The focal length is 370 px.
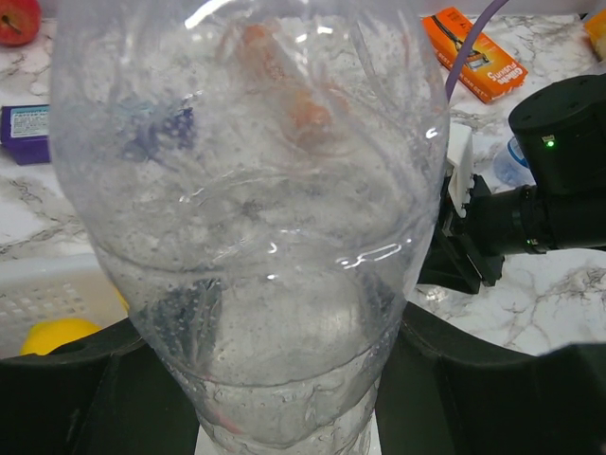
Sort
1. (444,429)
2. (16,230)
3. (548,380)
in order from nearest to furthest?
1. (548,380)
2. (444,429)
3. (16,230)

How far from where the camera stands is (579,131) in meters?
0.23

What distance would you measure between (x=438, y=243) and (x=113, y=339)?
30.3 centimetres

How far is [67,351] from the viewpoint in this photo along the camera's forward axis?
7.3cm

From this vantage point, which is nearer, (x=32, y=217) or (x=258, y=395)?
(x=258, y=395)

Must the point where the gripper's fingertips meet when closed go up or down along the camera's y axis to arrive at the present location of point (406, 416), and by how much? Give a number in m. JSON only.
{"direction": "down", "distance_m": 0.020}

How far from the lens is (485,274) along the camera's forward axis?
13.38 inches

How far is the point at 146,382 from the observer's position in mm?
78

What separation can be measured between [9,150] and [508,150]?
1.916 ft

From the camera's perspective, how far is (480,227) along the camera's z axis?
0.32 meters

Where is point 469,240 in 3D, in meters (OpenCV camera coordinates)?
(0.140, 0.007, 0.316)

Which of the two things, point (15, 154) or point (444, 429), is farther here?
point (15, 154)

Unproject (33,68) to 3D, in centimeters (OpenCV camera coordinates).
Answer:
(-33.4, -20.1, 45.1)

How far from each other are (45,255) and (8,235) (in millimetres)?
43

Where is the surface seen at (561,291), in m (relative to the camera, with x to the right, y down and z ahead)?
(0.323, 0.075, 0.464)

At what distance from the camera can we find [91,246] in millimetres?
375

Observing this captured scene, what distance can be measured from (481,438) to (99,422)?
0.199ft

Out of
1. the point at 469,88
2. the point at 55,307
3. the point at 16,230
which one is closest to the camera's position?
the point at 55,307

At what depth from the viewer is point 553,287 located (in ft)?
1.52

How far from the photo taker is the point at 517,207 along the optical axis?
0.30 m

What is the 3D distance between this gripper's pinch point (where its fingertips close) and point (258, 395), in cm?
8.3

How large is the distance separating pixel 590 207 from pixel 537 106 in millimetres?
80

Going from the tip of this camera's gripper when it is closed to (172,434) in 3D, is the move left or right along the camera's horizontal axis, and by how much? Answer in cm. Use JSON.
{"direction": "left", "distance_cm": 2.7}

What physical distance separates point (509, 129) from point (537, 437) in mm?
629

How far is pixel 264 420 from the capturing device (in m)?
0.07

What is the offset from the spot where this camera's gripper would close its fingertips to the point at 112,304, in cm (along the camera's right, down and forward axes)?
(-15.0, 4.0, 14.9)
